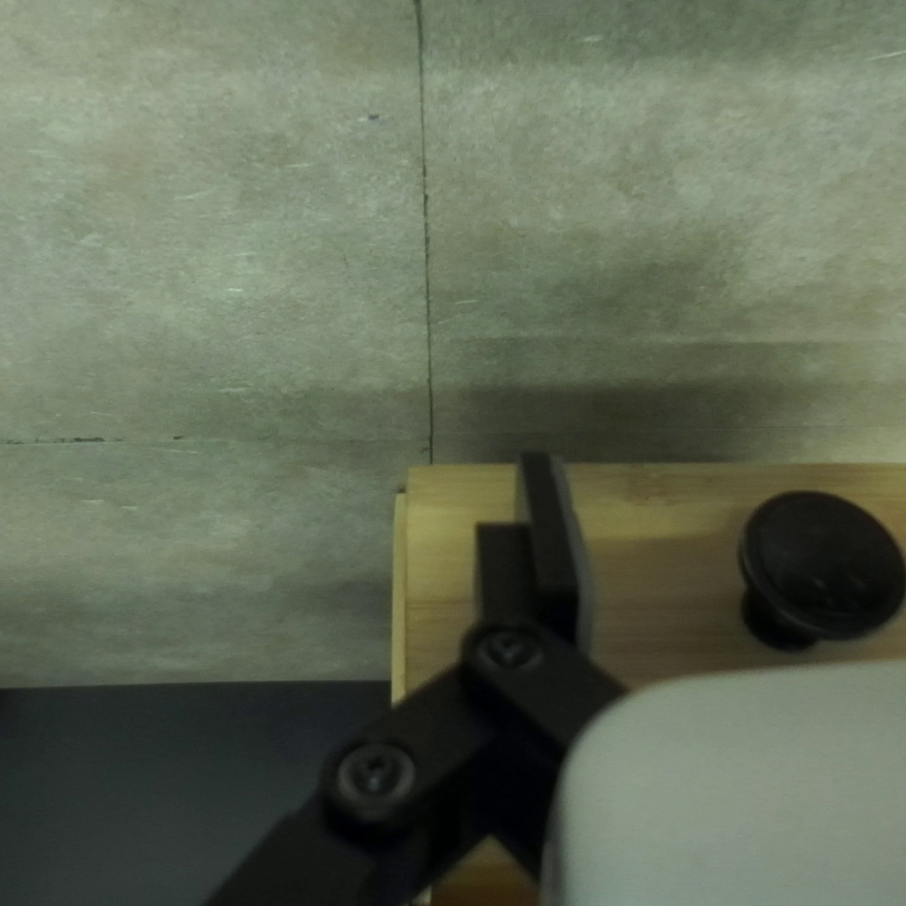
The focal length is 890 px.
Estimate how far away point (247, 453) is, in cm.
34.4
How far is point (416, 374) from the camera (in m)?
0.300
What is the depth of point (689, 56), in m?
0.202
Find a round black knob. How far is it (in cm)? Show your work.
Position in the image: (822, 558)
Endpoints: (742, 574), (905, 565)
Apparent size = √((905 - 742)² + (574 - 565)²) = 163 px
True size ≈ 3.1 cm
Depth = focal length · true size / apparent size = 890 · 3.1 / 163 = 16.9 cm
